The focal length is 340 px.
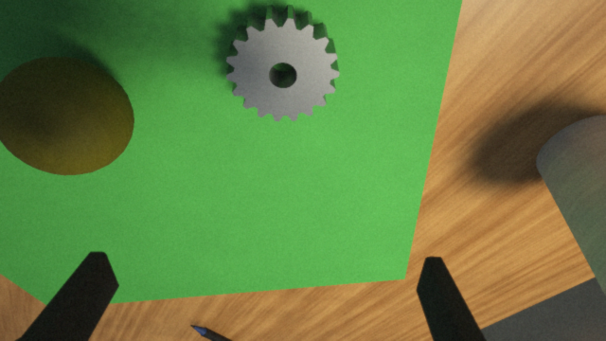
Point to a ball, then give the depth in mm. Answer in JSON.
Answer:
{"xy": [64, 116], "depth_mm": 143}

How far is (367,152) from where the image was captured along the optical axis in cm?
22.8

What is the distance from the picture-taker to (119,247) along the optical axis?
0.971ft

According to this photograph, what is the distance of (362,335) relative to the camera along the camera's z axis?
0.467 metres

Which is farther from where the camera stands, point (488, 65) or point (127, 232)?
point (127, 232)

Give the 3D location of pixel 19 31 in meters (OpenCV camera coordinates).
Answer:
(-0.137, -0.067, 0.166)

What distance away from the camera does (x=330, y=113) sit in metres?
0.205

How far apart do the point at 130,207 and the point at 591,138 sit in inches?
12.34

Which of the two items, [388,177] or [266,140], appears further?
[388,177]

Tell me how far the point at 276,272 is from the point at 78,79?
243 mm

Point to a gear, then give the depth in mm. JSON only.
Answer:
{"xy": [277, 48], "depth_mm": 158}

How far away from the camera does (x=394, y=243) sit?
0.306m

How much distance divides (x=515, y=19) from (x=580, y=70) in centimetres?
5.8

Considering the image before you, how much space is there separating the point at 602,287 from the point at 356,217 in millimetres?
152

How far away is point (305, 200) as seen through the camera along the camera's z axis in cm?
26.0

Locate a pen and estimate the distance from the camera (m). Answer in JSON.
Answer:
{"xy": [209, 333], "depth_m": 0.425}

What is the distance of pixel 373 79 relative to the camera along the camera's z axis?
190 millimetres

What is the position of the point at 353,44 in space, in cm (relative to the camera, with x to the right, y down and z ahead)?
(2.6, -6.5, 17.6)

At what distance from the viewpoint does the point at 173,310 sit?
0.392 meters
